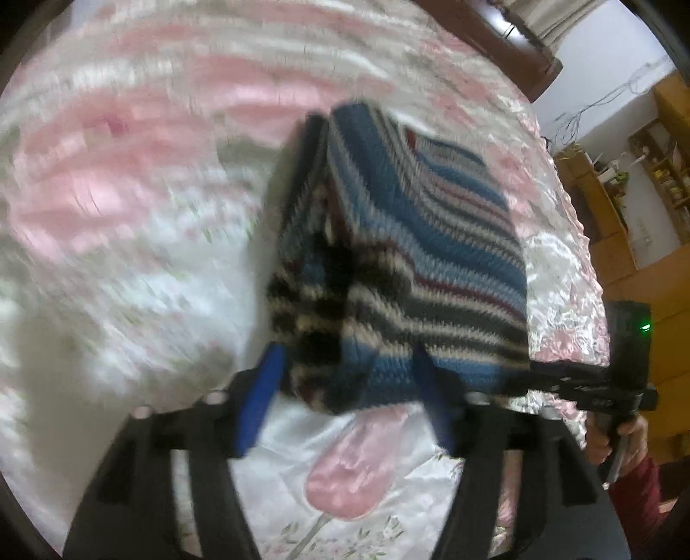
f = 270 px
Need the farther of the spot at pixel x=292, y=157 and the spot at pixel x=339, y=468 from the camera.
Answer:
The spot at pixel x=292, y=157.
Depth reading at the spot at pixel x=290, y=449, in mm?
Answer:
132 mm.
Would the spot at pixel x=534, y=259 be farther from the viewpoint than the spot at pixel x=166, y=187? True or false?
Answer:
True.
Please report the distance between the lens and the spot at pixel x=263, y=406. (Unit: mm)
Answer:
85 mm.
